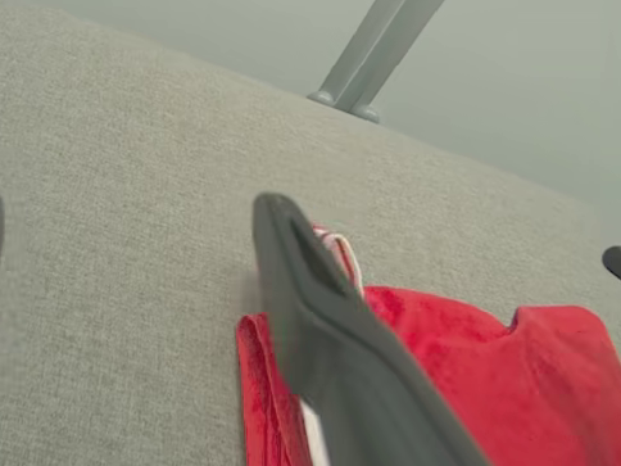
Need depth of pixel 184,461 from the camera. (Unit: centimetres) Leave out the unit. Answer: 23.0
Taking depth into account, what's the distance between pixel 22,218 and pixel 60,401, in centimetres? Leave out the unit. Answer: 8.7
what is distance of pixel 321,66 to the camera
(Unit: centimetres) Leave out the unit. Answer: 83.7
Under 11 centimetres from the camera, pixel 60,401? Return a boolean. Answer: False
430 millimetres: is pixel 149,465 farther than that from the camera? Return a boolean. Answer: False
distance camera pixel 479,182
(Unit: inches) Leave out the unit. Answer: 21.4
